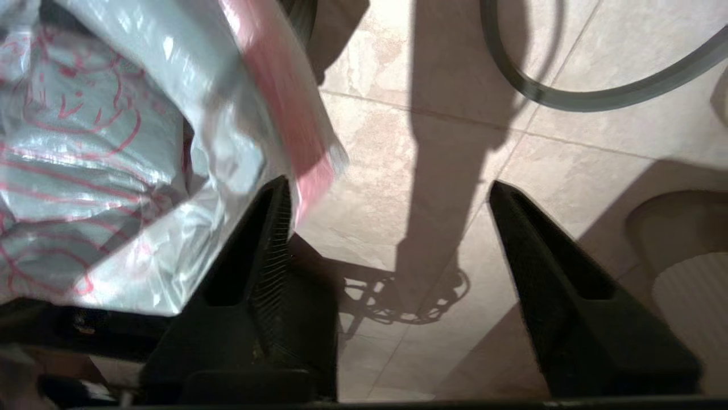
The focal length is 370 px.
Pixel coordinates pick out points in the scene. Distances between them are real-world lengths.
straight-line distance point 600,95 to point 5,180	52.3 centimeters
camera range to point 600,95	39.8 centimeters
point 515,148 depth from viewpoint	45.4 centimeters
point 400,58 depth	38.5 centimeters
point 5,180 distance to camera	23.1 centimeters
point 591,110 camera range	41.1 centimeters
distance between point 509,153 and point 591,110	9.8 centimeters
